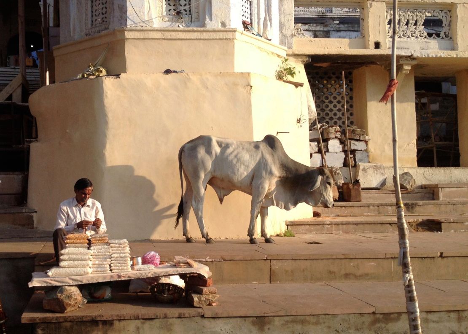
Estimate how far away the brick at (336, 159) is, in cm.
1113.3
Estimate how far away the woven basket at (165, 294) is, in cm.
525.4
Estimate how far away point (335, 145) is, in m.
11.12
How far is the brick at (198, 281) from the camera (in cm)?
530.1
